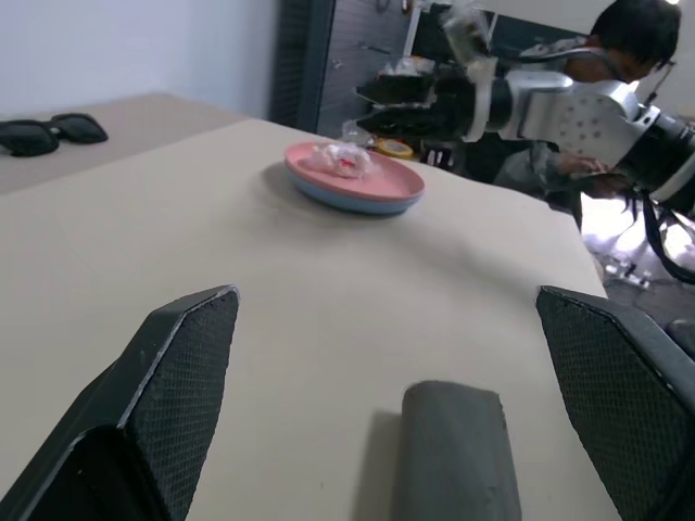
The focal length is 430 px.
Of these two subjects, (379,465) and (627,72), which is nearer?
(379,465)

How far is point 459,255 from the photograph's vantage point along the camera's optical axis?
1.562 feet

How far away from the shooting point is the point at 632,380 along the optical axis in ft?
0.22

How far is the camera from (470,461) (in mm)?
208

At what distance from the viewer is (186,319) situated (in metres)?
0.07

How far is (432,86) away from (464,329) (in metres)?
0.23

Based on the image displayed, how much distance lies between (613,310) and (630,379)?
1.3 centimetres

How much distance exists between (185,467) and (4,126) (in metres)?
0.60

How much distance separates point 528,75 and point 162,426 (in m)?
0.44

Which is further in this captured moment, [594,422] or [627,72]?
[627,72]

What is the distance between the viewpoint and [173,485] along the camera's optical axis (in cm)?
6.6

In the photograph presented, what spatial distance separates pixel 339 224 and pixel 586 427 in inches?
16.45

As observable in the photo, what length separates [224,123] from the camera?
767mm

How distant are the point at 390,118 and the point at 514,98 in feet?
0.38

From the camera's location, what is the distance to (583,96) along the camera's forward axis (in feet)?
1.21

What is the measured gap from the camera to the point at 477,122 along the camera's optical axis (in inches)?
15.53

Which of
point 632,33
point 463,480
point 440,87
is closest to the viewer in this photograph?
point 463,480

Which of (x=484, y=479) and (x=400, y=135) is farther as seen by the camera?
(x=400, y=135)

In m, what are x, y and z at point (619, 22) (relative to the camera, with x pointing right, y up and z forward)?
(0.635, 0.566, 0.994)

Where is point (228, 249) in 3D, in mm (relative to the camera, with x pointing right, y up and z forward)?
(-112, 12, 397)

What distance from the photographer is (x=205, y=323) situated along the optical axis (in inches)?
3.28

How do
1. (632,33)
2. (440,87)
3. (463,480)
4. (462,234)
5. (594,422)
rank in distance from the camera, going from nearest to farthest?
(594,422) < (463,480) < (440,87) < (462,234) < (632,33)

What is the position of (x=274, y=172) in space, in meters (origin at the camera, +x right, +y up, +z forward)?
(-0.102, 0.123, 0.582)
